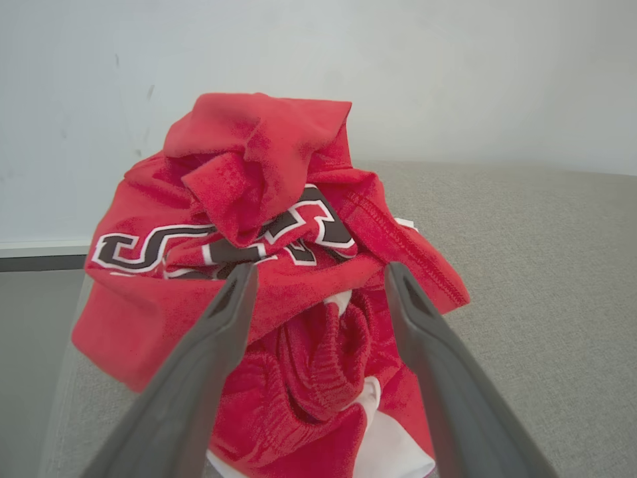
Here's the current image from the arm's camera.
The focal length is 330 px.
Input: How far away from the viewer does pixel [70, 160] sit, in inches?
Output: 18.6 inches.
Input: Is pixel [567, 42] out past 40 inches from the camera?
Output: No.
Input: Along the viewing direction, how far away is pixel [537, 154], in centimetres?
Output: 55.9 centimetres.
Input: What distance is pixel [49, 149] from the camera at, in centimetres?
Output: 45.6 centimetres.
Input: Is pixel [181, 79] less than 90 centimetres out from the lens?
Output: Yes.
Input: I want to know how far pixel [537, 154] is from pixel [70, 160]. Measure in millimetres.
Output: 747 millimetres.
